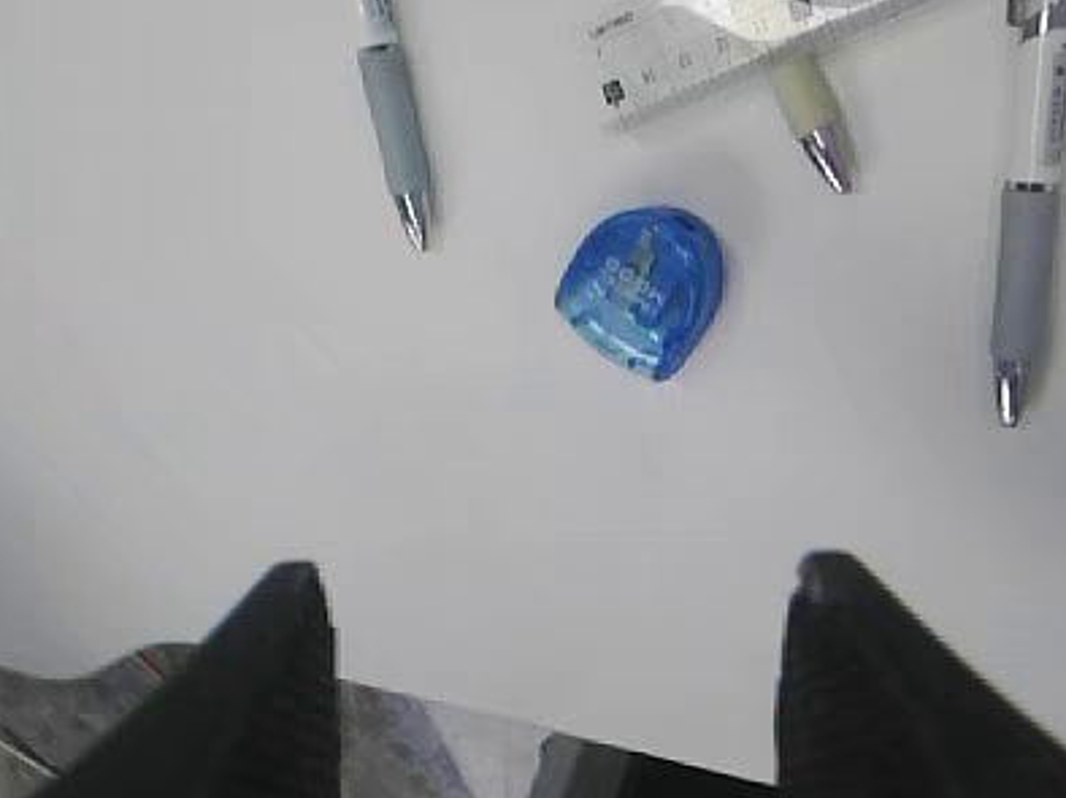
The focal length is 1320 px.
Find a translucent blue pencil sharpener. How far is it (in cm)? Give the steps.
Position in the image: (642, 285)
Edges: (605, 352), (688, 213)
Apparent size = sqrt((688 - 605)**2 + (352 - 213)**2) = 162 px
Actual size ~ 4.1 cm
Depth = focal length * actual size / apparent size = 1320 * 4.1 / 162 = 33.4 cm
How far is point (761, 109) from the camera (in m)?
0.33
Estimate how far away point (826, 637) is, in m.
0.10
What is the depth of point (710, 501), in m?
0.35
